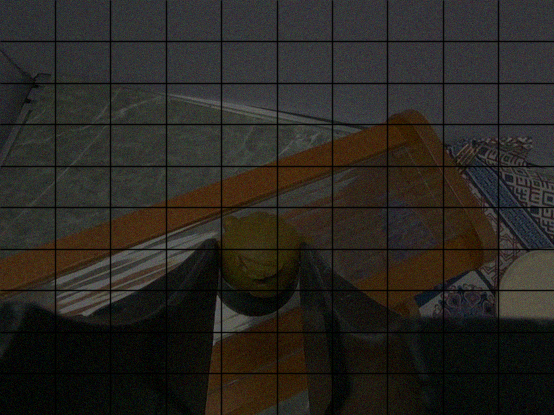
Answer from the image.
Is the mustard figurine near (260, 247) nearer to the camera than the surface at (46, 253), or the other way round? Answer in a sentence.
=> When the surface at (46, 253) and the mustard figurine near (260, 247) are compared by distance to the camera, the closer is the mustard figurine near (260, 247).
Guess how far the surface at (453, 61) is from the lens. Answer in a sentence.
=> The distance between the lens and the surface at (453, 61) is 16.1 inches.
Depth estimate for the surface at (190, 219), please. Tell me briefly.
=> The camera depth at the surface at (190, 219) is 7.6 inches.
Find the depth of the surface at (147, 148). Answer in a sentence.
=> From where the picture was taken, the surface at (147, 148) is about 20.5 inches away.
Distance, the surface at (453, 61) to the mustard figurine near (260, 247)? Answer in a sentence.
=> The Euclidean distance from the surface at (453, 61) to the mustard figurine near (260, 247) measures 15.6 inches.
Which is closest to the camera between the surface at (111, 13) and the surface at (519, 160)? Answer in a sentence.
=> For the surface at (111, 13) versus the surface at (519, 160), closer to the camera is the surface at (111, 13).
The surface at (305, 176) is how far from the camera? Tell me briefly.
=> The depth of the surface at (305, 176) is 8.1 inches.
